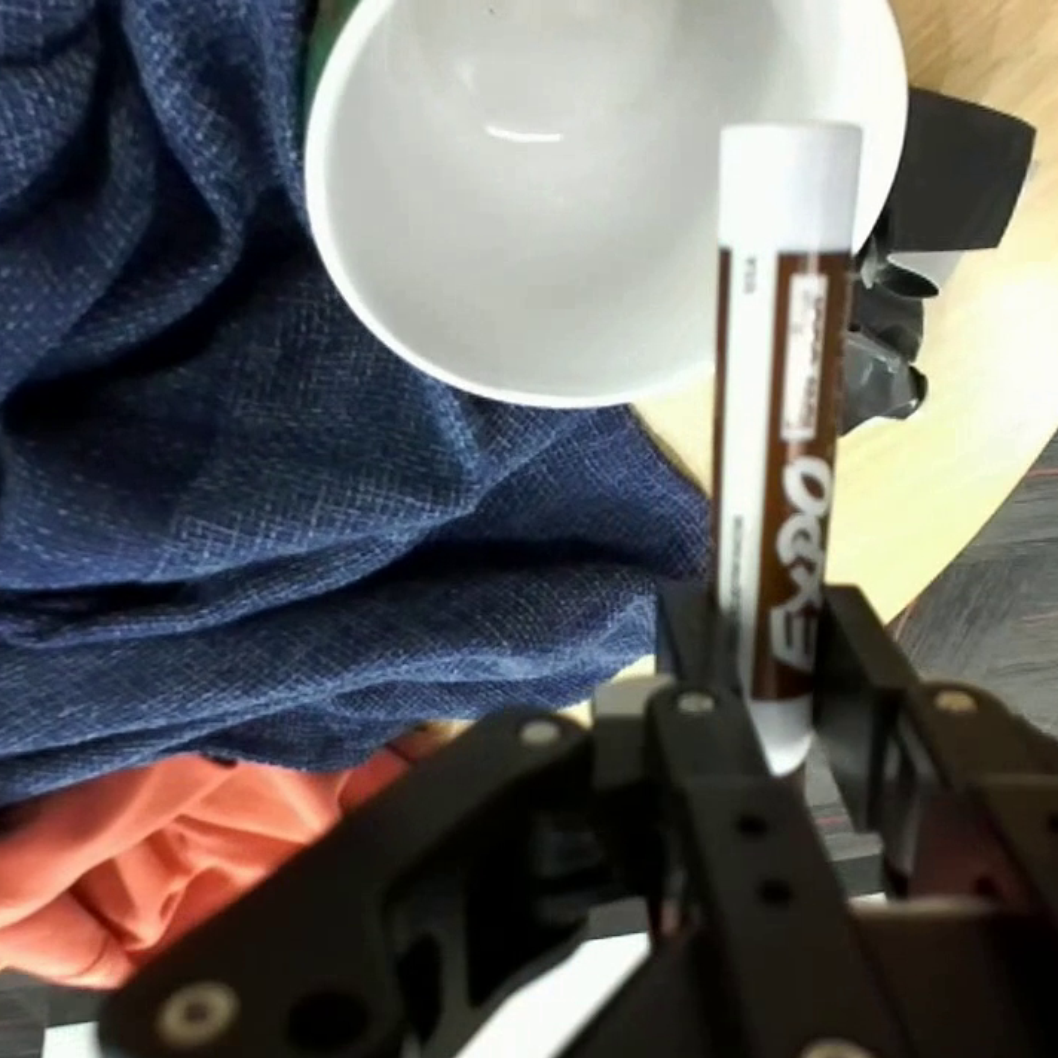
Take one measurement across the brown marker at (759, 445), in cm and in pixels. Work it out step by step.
Real size ≈ 1.6 cm
Edge pixels: (715, 443), (834, 450)
Size in the image = √((834 − 715)² + (450 − 443)²) = 119 px
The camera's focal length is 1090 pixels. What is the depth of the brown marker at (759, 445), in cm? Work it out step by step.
Distance from the camera = focal length × real size / size in the image = 1090 × 1.6 / 119 = 14.7 cm
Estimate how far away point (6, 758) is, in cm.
37.0
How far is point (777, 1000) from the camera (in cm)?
7.5
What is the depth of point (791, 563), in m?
0.152
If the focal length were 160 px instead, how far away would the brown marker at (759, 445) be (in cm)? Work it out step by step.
Distance from the camera = focal length × real size / size in the image = 160 × 1.6 / 119 = 2.2 cm
